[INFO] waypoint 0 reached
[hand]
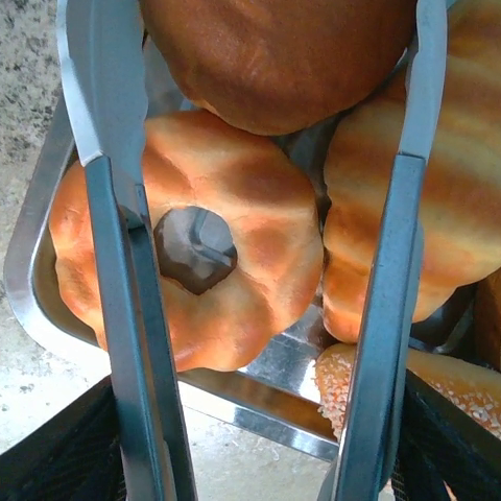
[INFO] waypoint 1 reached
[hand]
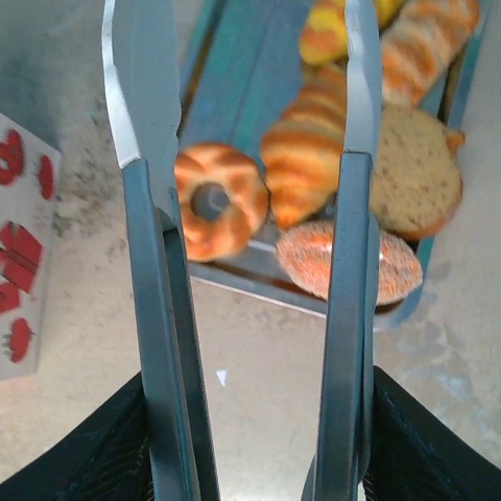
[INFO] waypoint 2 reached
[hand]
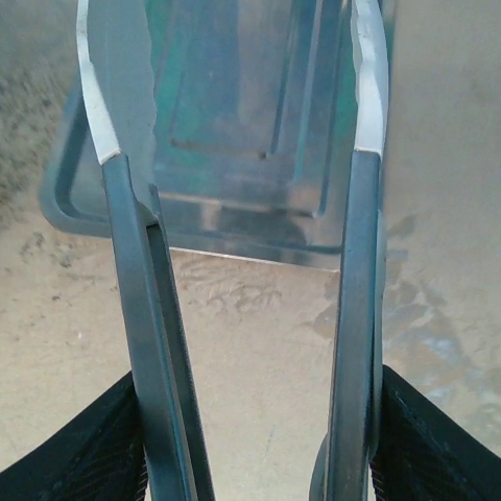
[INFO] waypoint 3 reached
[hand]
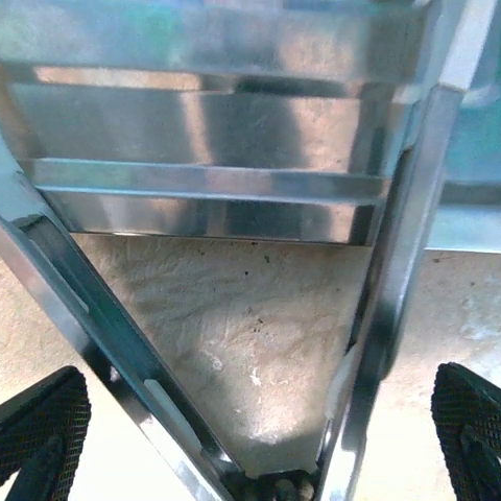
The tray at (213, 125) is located 7cm from the end effector's fingertips.
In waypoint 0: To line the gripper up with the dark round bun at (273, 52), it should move 0cm right and 7cm up.
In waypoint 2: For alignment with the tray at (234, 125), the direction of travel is left.
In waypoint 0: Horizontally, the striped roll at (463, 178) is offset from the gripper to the right.
